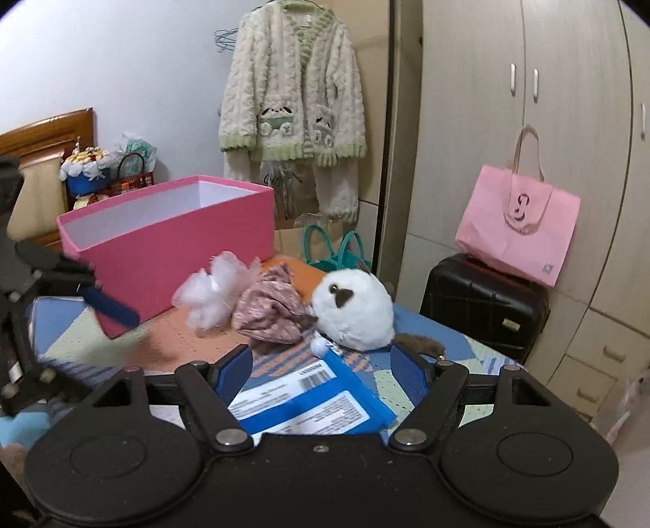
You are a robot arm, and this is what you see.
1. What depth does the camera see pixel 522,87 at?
I'd say 579 millimetres.
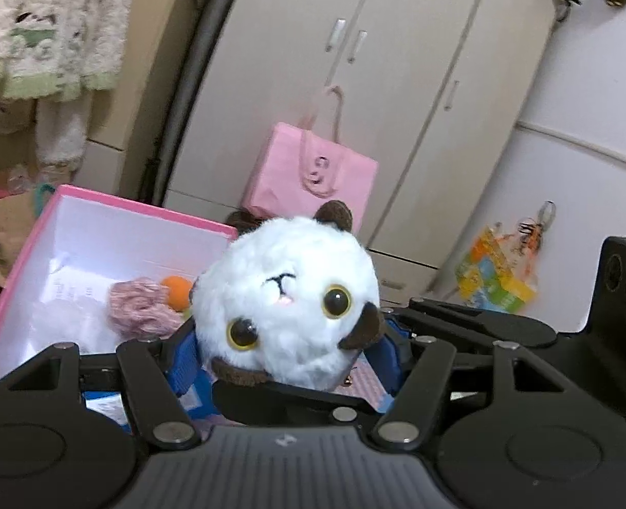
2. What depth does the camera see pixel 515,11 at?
I'd say 972 millimetres.
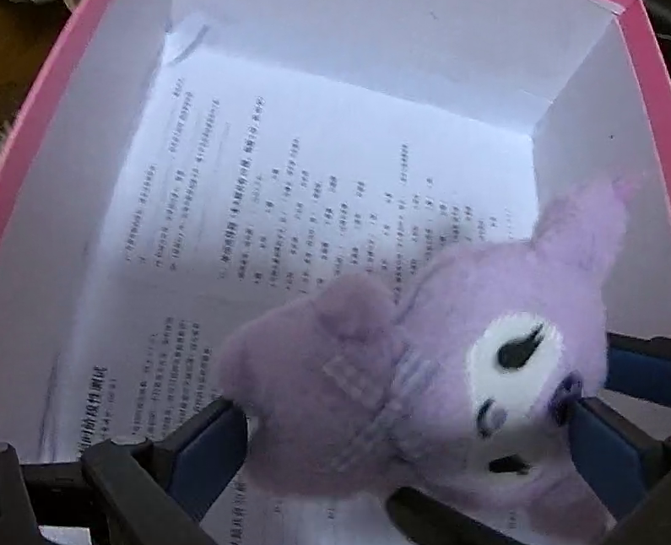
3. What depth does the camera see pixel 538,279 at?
I'd say 144 millimetres.
